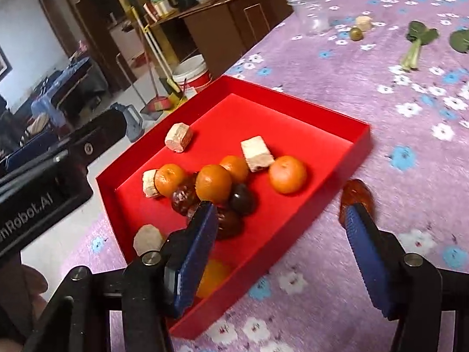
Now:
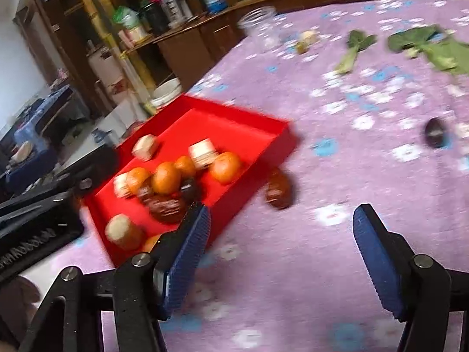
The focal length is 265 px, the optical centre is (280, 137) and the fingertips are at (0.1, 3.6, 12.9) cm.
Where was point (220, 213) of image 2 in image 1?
[283, 232]
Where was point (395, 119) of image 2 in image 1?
out of view
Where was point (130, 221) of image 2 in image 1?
[163, 230]
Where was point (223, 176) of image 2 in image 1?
[285, 186]
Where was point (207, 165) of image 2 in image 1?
[260, 168]
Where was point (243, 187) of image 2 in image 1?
[312, 202]
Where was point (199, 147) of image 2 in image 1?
[250, 146]
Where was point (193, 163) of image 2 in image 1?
[244, 166]
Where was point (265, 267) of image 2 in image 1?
[339, 304]
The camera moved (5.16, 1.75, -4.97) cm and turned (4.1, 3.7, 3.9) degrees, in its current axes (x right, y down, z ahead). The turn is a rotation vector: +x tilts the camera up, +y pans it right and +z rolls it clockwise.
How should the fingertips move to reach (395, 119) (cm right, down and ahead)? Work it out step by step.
Match in image 1: out of view, so can't triangulate
Depth ≈ 27.5 cm
Right of the camera ≈ 12.8 cm
Down from the camera ≈ -2.0 cm
Offset = (right, down, depth) − fingertips = (12.8, -2.0, 27.5) − (0.1, 3.6, 12.9) = (12.7, -5.6, 14.6) cm
Between the fingers? no
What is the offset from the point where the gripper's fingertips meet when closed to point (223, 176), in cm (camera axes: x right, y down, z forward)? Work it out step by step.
Match in image 1: (285, 186)
Lens distortion: small
Without the rotation = (285, 186) rotated by (-4.1, -3.7, -3.9) degrees = (272, 206)
Shift in x = 272 − 223 = 49 px
Pixels from centre = 272 − 280 = -8 px
Depth = (focal length × move right − pixels from centre × move ahead) / shift = (265 × 5.16 − (-8) × (-4.97)) / 49 = (1367.4 − 39.76) / 49 = 1327.64 / 49 = 27.1 cm
Right of the camera = (x − centre x) × depth / focal length = (223 − 280) × 27.1 / 265 = -5.8 cm
Down from the camera = (y − centre y) × depth / focal length = (176 − 137) × 27.1 / 265 = 4.0 cm
Offset = (right, down, depth) − fingertips = (-5.8, 4.0, 27.1) − (0.1, 3.6, 12.9) = (-5.9, 0.4, 14.2) cm
Between the fingers? no
